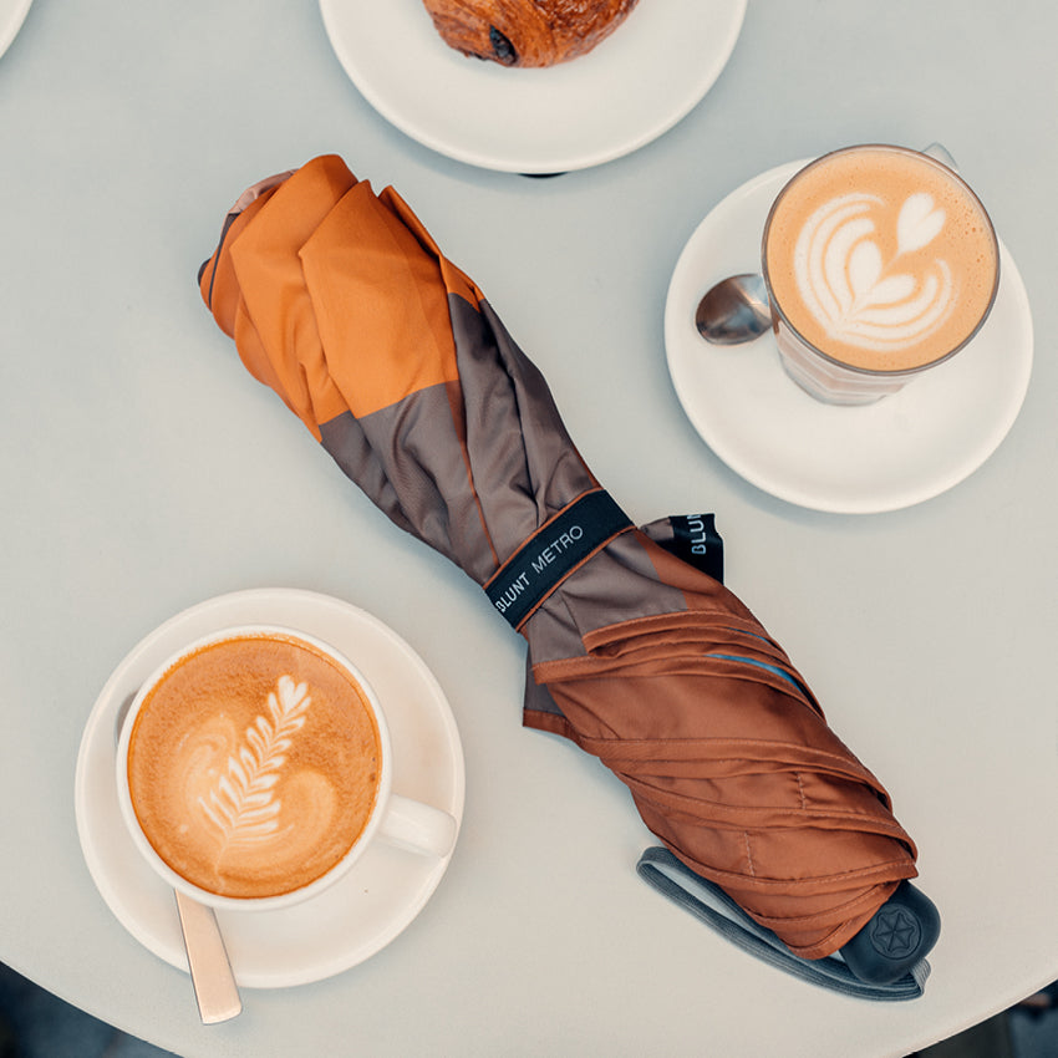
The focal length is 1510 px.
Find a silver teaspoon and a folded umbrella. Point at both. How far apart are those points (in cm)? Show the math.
Silver teaspoon: pixel (202, 944), depth ≈ 53.2 cm
Folded umbrella: pixel (573, 573), depth ≈ 53.2 cm
Gap in the image plane ≈ 18.5 cm
Depth gap = 53.2 − 53.2 = 0.0 cm
Distance = √(gap in the image plane² + depth gap²) = √(18.5² + 0.0²) = 18.5 cm
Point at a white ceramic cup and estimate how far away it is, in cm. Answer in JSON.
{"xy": [377, 827], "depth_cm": 50.8}
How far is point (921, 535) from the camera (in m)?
0.578
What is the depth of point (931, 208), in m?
0.546
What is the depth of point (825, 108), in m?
0.596
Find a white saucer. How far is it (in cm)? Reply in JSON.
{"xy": [375, 873], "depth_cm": 54.9}
